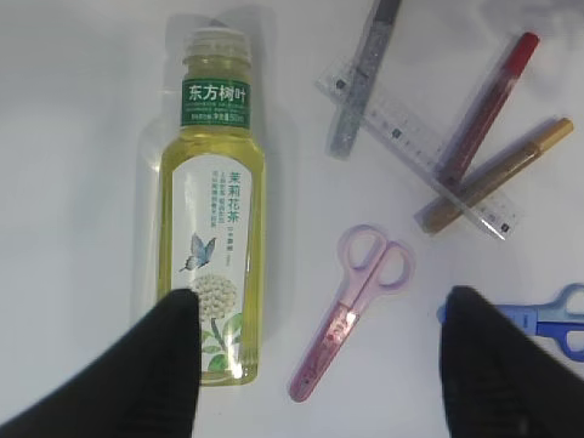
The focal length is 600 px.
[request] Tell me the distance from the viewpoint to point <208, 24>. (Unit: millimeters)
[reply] 387 millimeters
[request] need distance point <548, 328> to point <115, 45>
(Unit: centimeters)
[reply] 35.0 centimeters
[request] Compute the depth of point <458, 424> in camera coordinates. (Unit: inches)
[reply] 4.4 inches
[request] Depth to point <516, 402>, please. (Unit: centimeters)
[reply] 8.3 centimeters
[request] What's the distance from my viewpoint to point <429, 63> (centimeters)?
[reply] 40.8 centimeters
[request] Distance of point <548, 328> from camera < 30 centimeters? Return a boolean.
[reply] False
